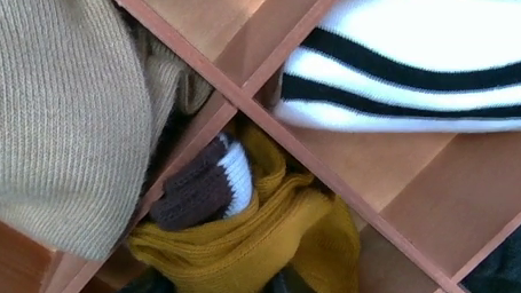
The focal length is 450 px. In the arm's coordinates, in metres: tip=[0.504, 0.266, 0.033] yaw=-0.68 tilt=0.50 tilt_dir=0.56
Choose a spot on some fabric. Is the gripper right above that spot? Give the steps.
Fabric: pixel (481, 60)
Spot straight below the gripper: (224, 257)
Error right in the image ~ 0.068 m
Error up in the image ~ 0.063 m
Image right, in the arm's axes = (cos(yaw), sin(yaw)) = (cos(-0.68), sin(-0.68)) = (0.778, -0.629)
Image up, in the arm's axes = (-sin(yaw), cos(yaw)) = (0.629, 0.778)
Move = error right * image right + error up * image up = 0.068 * (0.778, -0.629) + 0.063 * (0.629, 0.778) = (0.093, 0.006) m
Goal = tip + move = (0.504, 0.266) + (0.093, 0.006) = (0.597, 0.272) m
Length of the move = sqrt(0.093**2 + 0.006**2) = 0.093 m
Lined up (within 0.02 m)? 0.093 >= 0.02, so no
